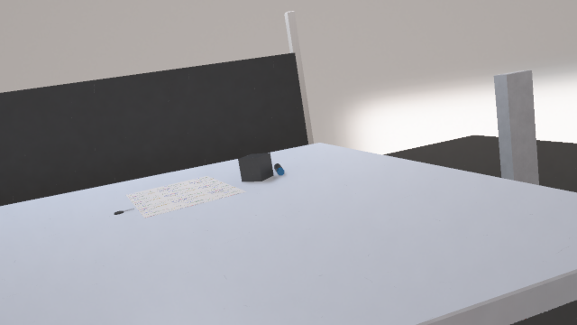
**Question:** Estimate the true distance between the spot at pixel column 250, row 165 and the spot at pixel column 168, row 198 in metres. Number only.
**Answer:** 0.20

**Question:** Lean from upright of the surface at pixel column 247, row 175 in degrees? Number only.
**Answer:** 0

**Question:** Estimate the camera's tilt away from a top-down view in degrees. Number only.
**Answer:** 80

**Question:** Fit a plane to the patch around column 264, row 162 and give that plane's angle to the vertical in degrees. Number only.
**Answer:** 0

